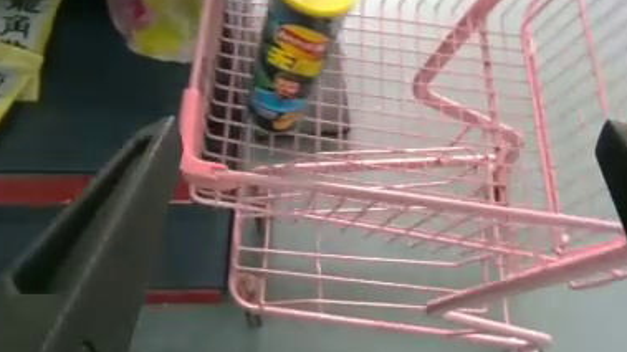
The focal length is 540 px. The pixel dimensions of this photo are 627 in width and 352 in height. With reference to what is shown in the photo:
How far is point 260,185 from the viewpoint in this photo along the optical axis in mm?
448

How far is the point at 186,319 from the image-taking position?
1.095 meters

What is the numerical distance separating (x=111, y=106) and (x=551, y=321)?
0.994m

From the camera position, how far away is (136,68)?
71.9cm

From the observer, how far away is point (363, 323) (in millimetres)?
1067

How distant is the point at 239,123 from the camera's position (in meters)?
0.577

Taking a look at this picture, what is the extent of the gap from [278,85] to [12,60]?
38.7 cm

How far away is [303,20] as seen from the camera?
1.387 feet

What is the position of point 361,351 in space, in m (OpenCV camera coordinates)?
(0.098, 0.354, 1.105)

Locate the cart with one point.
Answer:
[482,204]

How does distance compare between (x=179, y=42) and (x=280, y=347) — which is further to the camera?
(x=280, y=347)

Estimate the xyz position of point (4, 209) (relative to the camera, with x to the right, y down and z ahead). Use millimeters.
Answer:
(-571, 61, 1040)

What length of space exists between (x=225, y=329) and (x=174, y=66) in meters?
0.581

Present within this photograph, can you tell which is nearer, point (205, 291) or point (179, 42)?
point (179, 42)

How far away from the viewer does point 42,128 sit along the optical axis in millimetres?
679

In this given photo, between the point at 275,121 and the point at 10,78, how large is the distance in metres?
0.351

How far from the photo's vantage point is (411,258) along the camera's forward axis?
116.9 centimetres
